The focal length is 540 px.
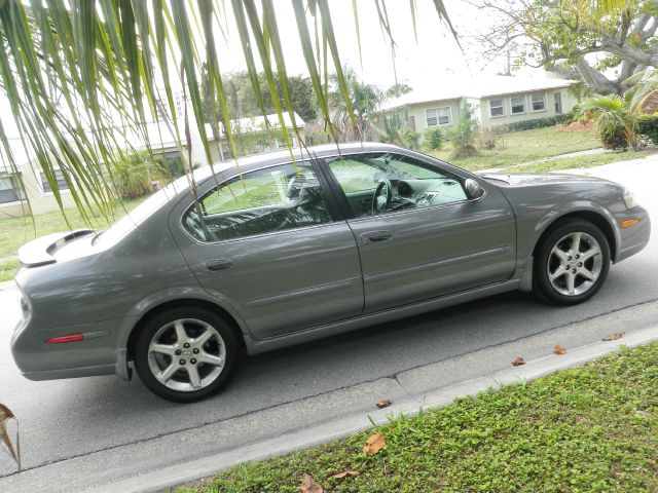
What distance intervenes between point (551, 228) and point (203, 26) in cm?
430

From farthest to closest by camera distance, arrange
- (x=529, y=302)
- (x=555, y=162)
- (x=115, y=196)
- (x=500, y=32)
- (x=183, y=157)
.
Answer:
1. (x=555, y=162)
2. (x=500, y=32)
3. (x=529, y=302)
4. (x=115, y=196)
5. (x=183, y=157)

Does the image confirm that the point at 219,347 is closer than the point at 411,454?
No

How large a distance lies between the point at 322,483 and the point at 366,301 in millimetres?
1640

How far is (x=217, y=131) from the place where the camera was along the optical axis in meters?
0.85

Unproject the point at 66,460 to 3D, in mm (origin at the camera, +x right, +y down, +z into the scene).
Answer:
(-1658, 1353, 3410)

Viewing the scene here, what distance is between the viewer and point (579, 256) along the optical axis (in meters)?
4.57

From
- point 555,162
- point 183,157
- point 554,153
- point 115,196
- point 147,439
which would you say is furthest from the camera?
point 554,153

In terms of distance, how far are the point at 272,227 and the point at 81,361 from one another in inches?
61.3

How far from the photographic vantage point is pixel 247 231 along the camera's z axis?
3.85m

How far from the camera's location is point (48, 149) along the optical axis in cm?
107

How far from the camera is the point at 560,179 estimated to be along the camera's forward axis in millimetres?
4695

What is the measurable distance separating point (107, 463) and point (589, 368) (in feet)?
9.89

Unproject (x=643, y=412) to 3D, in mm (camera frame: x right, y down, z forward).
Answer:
(1617, 855, 2781)

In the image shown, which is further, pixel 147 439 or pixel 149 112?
pixel 147 439

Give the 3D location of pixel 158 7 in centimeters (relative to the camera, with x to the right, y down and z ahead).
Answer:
(-23, -33, 74)

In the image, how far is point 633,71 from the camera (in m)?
26.6

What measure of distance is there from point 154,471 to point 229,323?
1125 mm

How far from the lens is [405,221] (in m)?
4.10

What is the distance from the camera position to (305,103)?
0.94 metres

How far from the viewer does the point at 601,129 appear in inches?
664

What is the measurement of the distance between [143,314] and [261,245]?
3.01 ft

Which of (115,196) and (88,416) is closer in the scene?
(115,196)
